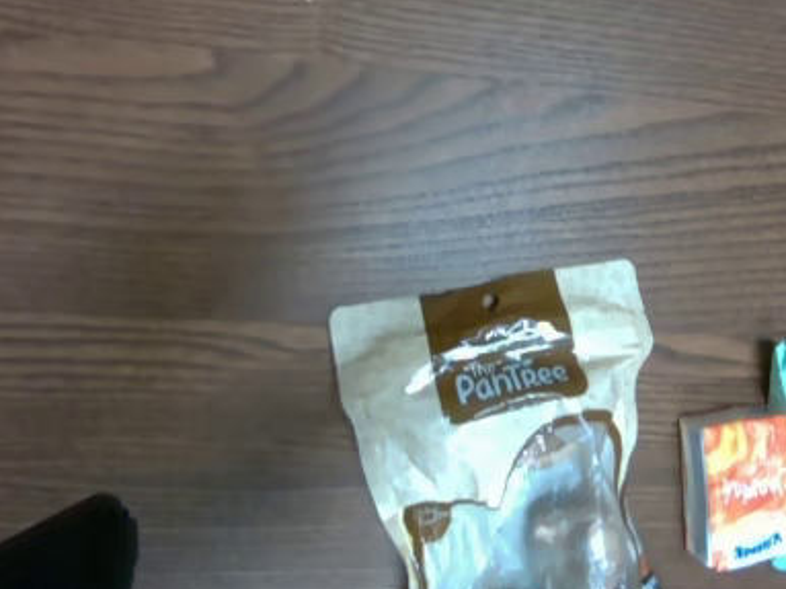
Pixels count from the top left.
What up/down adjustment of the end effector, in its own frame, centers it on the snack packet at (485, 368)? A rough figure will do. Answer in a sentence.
The gripper should go 9 cm down.
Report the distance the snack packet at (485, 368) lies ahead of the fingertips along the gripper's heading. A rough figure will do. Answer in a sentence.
The snack packet at (485, 368) is 19 cm ahead.
